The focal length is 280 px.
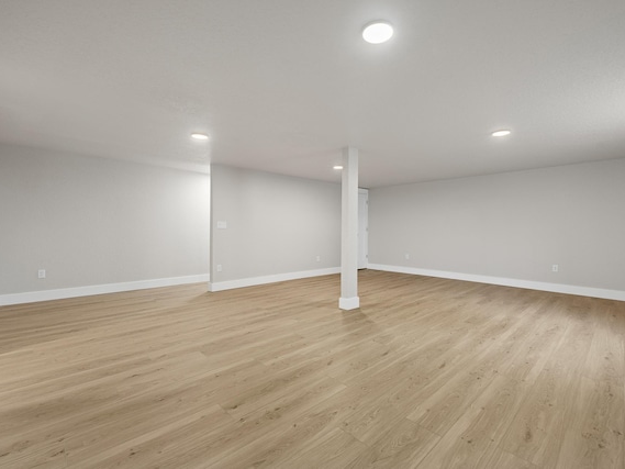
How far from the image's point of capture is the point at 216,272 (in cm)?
562

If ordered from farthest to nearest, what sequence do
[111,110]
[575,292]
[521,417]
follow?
1. [575,292]
2. [111,110]
3. [521,417]

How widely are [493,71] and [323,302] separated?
368 centimetres

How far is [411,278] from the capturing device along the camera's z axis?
6812mm

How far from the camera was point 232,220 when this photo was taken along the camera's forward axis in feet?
19.2

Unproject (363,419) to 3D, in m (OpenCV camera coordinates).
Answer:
(0.33, 1.18, 1.77)

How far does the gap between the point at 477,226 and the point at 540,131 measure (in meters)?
3.29

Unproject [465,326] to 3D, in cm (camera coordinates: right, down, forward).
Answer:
(193, 116, 341)

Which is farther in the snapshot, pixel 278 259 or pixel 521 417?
pixel 278 259

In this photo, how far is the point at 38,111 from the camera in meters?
3.15

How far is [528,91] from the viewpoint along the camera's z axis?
240 cm

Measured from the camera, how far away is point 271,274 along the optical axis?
6472mm

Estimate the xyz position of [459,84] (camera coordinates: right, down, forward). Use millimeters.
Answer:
(1262, -1283, 2314)

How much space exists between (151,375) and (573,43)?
397cm

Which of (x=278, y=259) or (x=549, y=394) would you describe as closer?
(x=549, y=394)

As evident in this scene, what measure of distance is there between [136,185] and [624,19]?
6.70m

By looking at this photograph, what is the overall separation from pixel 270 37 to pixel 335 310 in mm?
3431

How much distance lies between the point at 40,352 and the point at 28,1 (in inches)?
117

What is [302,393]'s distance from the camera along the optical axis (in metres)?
2.07

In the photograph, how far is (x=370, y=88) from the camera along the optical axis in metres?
2.45

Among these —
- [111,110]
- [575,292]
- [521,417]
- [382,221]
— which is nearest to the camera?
[521,417]

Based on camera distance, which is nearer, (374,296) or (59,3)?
(59,3)

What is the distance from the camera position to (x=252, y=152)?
4661mm
